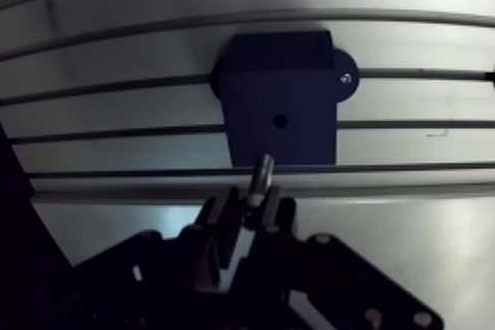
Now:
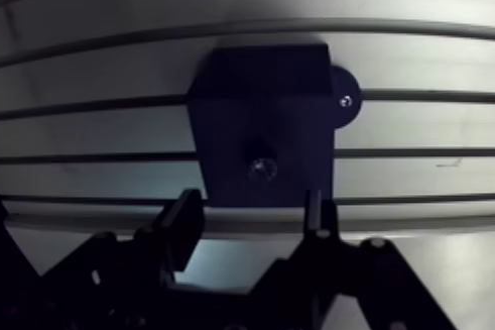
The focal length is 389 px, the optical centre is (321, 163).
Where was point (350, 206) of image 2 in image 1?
[351, 174]
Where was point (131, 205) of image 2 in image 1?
[155, 177]
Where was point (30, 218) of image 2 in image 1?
[56, 194]
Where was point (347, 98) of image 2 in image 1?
[347, 76]
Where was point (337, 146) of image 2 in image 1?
[339, 118]
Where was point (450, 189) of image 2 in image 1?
[439, 157]
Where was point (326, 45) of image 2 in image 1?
[328, 32]
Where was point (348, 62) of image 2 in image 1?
[347, 45]
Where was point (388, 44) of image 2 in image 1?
[382, 30]
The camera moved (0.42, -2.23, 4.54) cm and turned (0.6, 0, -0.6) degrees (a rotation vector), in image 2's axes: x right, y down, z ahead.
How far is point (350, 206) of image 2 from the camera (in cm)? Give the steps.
Same point in image 1: (351, 174)
Lens distortion: small
Corrected for the turn = (351, 174) rotated by (-0.6, 0, 0.6) degrees = (351, 178)
Shift in y = 178 − 206 = -28 px
Pixels from centre = 178 − 163 = 15 px
Depth = (focal length × move down − pixels from centre × move ahead) / shift = (389 × (-2.23) − 15 × 4.54) / (-28) = (-867.47 − 68.1) / (-28) = -935.57 / (-28) = 33.4 cm
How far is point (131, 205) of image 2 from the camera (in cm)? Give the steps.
Same point in image 1: (155, 177)
Lens distortion: too large to triangulate
Depth by eye ≈ 32.2 cm
